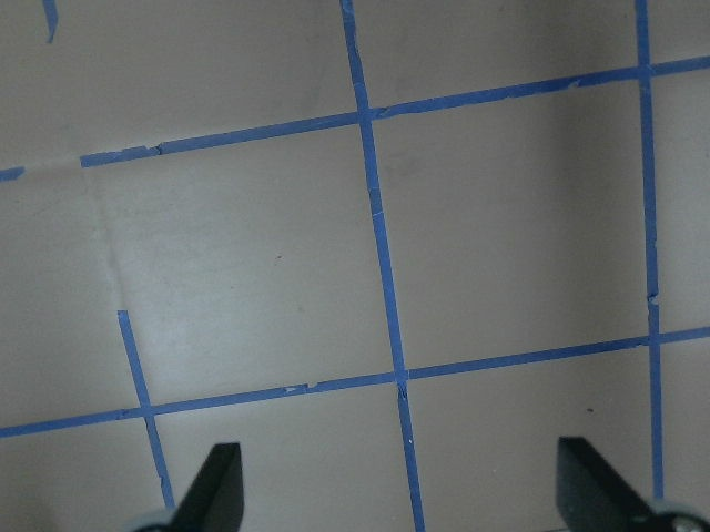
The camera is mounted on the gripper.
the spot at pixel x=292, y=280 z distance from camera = 0.469 metres.
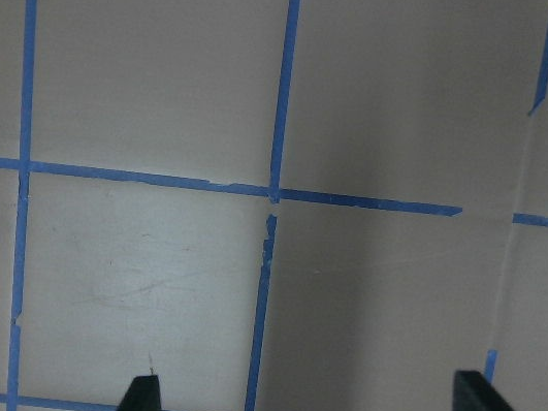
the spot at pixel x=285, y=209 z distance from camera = 0.469 metres.
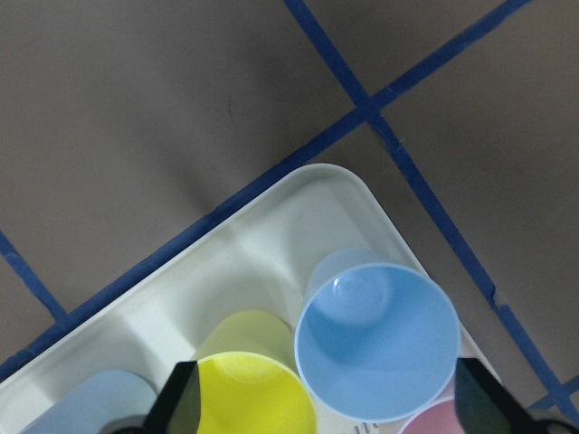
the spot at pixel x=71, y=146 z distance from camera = 0.266 metres.
